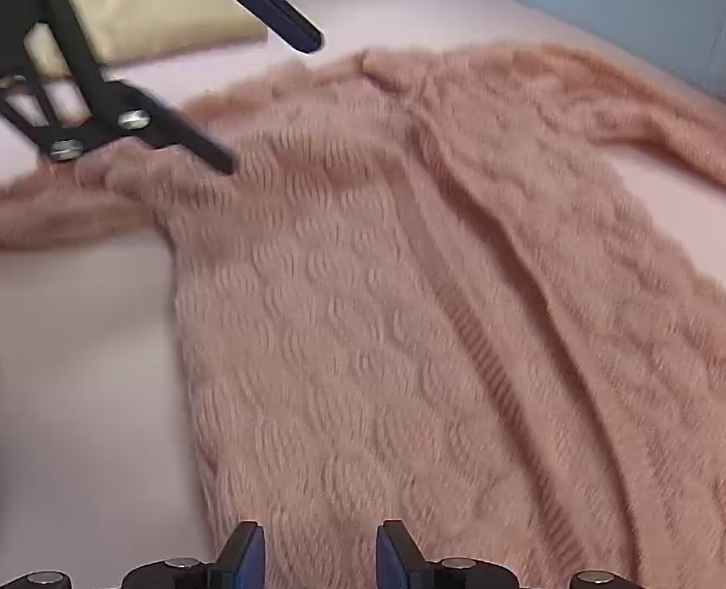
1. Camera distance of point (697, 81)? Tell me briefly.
In camera coordinates, point (697, 81) has a depth of 409 millimeters.
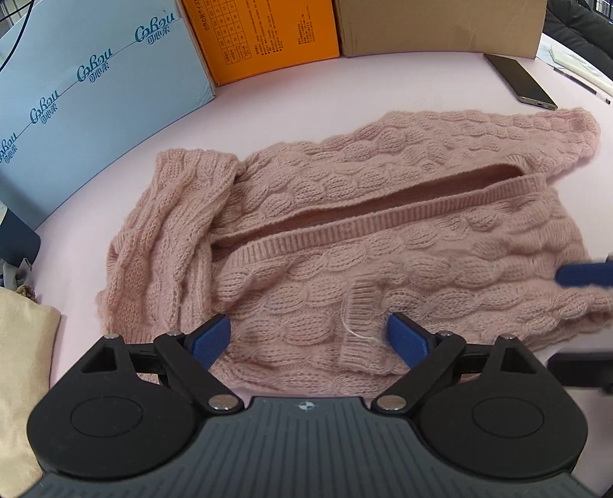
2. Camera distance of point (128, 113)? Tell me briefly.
In camera coordinates, point (128, 113) has a depth of 284 millimeters.
